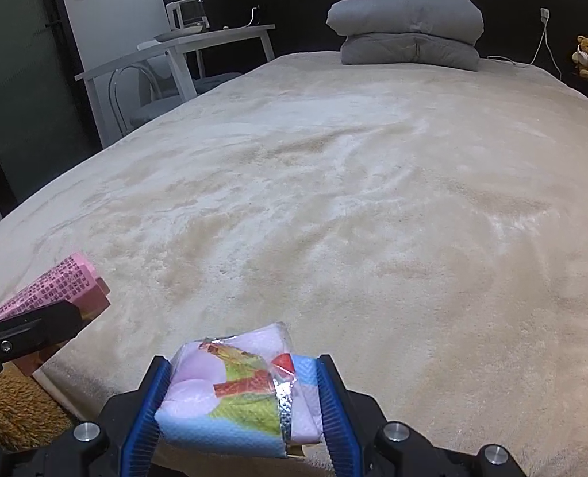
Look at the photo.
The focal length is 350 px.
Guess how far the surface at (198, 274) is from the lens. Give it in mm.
304mm
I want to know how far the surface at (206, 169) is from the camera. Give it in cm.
47.5cm
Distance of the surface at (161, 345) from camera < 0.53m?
Yes
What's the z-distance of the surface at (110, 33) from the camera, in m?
1.484m
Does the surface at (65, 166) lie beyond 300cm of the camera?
No
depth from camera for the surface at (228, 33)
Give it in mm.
1350mm
